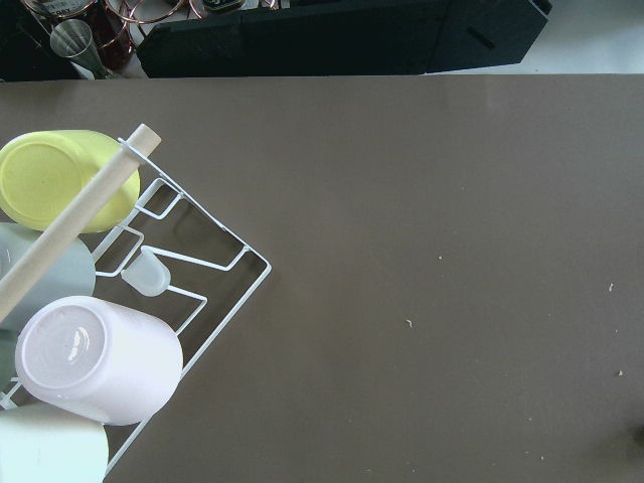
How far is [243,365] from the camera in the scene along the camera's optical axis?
1.293 feet

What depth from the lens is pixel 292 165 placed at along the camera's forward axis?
429mm

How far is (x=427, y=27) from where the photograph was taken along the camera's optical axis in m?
0.439

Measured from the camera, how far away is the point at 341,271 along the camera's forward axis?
40.8 cm

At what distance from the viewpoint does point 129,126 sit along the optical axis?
0.441 m

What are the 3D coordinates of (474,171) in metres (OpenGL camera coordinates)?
(0.137, 0.066, -0.423)

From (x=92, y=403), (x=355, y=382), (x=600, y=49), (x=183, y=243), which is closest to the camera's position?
(x=92, y=403)

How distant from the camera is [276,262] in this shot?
411mm

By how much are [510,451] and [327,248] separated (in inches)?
8.77

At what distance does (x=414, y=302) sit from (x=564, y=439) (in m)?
0.160

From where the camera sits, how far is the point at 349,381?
38.9cm

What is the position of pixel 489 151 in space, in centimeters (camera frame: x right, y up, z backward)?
(15.2, 8.5, -42.7)

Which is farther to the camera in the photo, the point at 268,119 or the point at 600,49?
the point at 600,49

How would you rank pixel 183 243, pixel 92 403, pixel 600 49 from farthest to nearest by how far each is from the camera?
pixel 600 49
pixel 183 243
pixel 92 403

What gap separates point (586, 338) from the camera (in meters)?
0.392

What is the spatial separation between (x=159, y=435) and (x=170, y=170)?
0.754 feet

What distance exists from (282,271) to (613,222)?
29.4 centimetres

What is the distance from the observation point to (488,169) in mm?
423

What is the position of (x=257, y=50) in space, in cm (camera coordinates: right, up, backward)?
(-6.2, 18.3, -44.2)

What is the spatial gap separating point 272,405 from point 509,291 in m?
0.223

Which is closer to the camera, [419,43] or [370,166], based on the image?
[370,166]

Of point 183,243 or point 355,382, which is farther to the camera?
point 183,243

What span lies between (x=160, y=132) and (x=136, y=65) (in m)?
0.160
